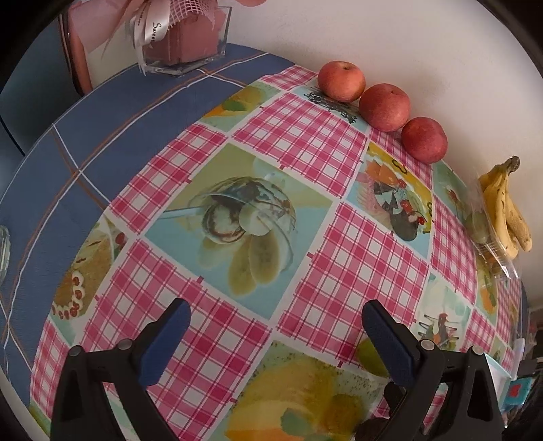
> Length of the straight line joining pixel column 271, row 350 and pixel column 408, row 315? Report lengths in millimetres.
128 mm.
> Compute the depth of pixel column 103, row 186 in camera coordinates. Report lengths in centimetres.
13.9 cm.
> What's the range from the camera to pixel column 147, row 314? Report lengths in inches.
4.6 in.
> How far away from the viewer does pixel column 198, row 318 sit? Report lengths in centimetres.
12.5 cm.
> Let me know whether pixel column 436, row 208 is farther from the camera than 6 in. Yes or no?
Yes.
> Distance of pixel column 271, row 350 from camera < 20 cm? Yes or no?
Yes.
